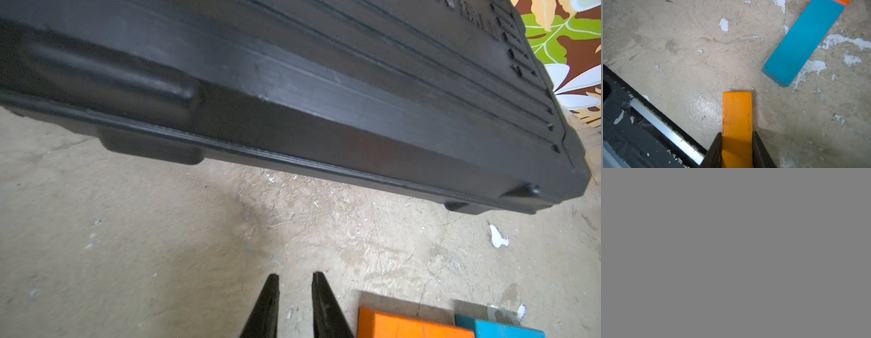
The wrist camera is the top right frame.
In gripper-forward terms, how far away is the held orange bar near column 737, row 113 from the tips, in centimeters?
Estimated 0.6 cm.
